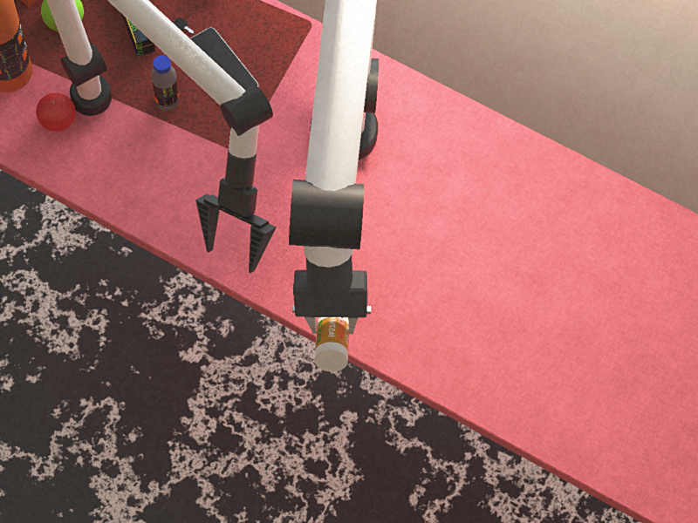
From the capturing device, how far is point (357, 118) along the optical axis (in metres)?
2.11

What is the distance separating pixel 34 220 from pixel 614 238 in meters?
1.44

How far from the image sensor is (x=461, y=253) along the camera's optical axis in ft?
8.62

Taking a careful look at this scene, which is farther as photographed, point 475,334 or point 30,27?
point 30,27

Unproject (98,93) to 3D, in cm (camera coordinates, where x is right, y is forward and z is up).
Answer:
(-44.8, 268.0, 30.0)

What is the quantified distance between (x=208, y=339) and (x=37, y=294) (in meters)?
0.40

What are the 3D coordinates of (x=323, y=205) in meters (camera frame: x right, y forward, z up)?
(-0.036, 2.072, 0.078)

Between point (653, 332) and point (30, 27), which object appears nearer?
point (653, 332)

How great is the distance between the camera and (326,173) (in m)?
2.09

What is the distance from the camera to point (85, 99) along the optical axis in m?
2.68

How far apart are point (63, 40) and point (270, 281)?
0.54m

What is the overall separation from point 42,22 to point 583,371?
117.9cm

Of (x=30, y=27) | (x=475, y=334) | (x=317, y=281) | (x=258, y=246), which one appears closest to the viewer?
(x=317, y=281)

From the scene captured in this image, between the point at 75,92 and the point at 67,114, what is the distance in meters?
0.06

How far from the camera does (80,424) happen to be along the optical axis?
3262mm

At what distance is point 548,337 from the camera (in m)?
2.57

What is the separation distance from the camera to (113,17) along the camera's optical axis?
279.7 centimetres

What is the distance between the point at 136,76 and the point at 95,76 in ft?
0.47

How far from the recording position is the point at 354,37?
6.917 ft

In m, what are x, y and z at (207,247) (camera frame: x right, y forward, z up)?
(-0.229, 2.427, 0.022)

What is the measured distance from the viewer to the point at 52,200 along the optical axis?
11.425ft

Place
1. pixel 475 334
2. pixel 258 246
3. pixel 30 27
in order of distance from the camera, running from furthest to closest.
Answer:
1. pixel 30 27
2. pixel 475 334
3. pixel 258 246

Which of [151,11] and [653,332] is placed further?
[653,332]
